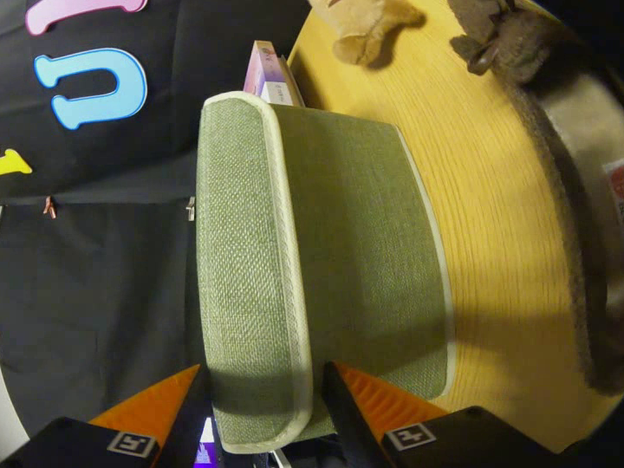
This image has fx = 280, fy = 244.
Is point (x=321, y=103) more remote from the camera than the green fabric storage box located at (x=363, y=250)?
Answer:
yes
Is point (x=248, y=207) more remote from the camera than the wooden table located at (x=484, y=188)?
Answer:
no
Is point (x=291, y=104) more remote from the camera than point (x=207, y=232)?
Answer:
yes
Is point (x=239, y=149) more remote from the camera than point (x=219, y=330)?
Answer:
yes
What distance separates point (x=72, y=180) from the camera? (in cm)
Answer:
87.4 cm
